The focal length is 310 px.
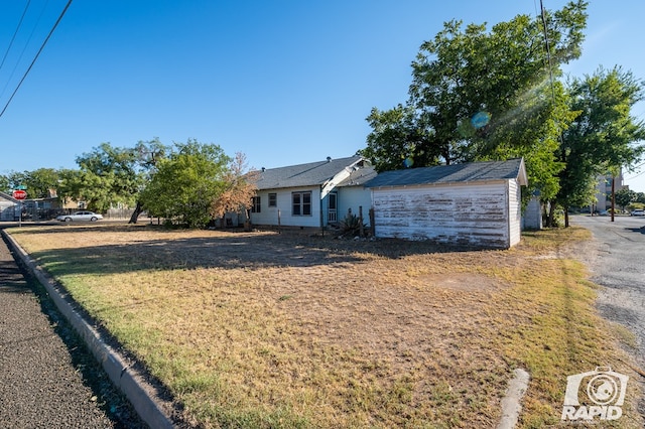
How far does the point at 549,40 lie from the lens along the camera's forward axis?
1306 cm

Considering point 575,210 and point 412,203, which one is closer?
point 412,203

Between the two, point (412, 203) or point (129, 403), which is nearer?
point (129, 403)

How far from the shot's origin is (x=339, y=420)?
2.26 meters

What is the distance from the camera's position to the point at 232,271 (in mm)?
7320

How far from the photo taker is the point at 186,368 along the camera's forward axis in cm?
292

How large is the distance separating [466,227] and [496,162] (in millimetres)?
3089

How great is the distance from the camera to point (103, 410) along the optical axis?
104 inches

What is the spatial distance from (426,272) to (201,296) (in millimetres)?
4913

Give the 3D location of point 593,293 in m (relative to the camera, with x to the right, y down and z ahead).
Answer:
(4.87, 1.42, 5.64)

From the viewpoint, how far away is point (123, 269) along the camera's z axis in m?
7.44

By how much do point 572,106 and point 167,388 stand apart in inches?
1032

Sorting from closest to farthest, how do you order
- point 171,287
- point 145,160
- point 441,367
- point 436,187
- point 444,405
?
point 444,405, point 441,367, point 171,287, point 436,187, point 145,160

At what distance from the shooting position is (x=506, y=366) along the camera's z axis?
305cm

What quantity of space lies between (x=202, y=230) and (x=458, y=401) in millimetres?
19986

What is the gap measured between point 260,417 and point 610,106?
1017 inches

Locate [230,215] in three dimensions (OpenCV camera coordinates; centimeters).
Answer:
(-694, 4, 2355)

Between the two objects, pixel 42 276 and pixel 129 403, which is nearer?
pixel 129 403

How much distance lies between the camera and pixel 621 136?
18719 millimetres

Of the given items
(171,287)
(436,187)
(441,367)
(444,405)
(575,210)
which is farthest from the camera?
(575,210)

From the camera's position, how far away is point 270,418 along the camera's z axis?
227 cm

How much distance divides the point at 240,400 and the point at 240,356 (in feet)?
2.38

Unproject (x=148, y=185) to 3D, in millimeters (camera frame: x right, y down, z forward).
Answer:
(-11943, -1973, 21500)
